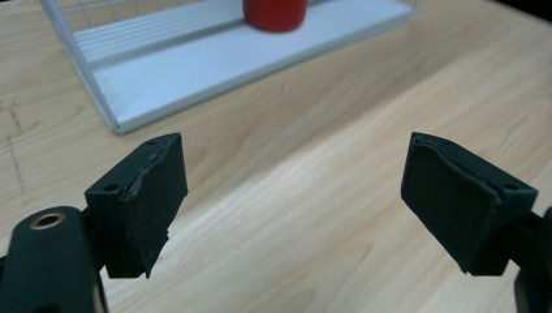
**Question:** How far back from the lens is pixel (314, 54)?
**Answer:** 33.2 centimetres

**Question:** how far is it pixel (455, 218) to pixel (491, 114)
**Answer:** 29.1 centimetres

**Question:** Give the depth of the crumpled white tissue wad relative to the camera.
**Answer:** Crumpled white tissue wad not found

